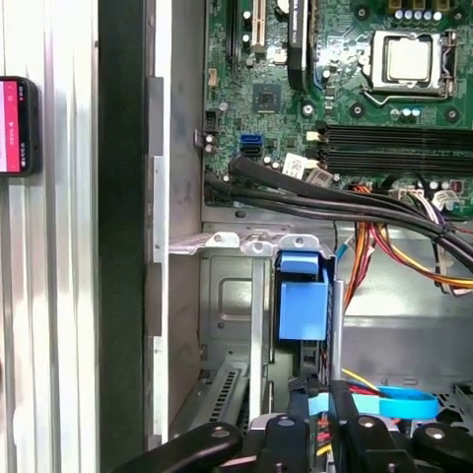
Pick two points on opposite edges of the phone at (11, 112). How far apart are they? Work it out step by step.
Physical span ≈ 7.8 cm
Endpoints: (11, 76), (11, 174)
Span in pixels = 174 − 76 = 98 px
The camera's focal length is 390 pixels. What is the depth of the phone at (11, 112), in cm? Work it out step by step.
Distance from the camera = focal length × physical span ÷ span in pixels = 390 × 7.8 ÷ 98 = 31.0 cm
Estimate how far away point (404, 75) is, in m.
0.299
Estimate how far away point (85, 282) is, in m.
0.334
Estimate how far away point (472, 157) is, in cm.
30.4
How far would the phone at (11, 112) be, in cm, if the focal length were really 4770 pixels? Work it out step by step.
Distance from the camera = focal length × physical span ÷ span in pixels = 4770 × 7.8 ÷ 98 = 379.7 cm
